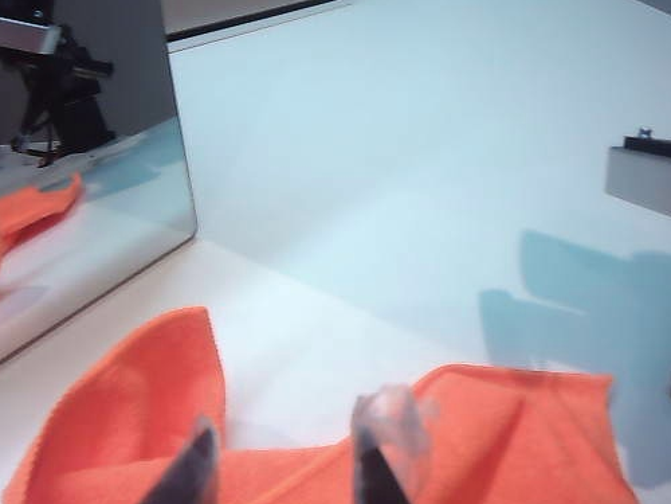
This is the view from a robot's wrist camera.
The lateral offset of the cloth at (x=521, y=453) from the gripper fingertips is 9.5 cm to the right.
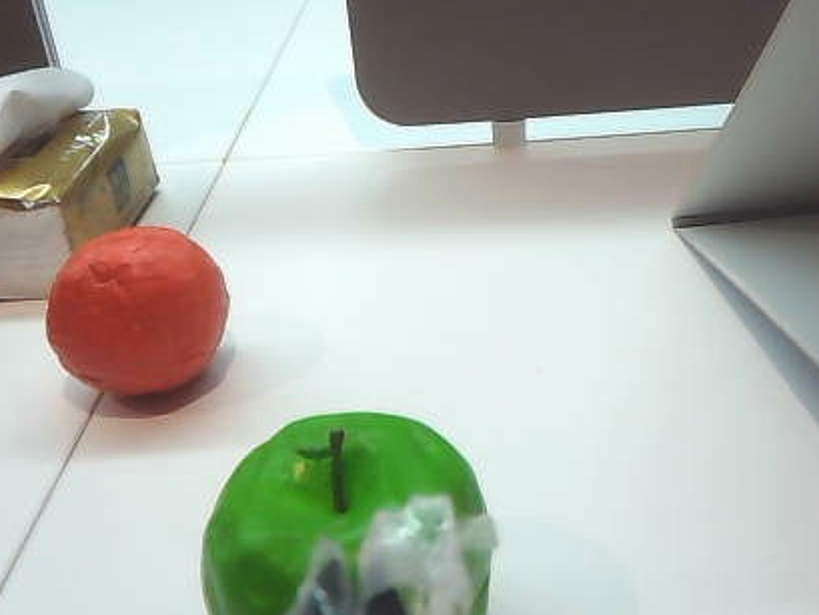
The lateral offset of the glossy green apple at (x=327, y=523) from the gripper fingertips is 2.1 cm to the left.
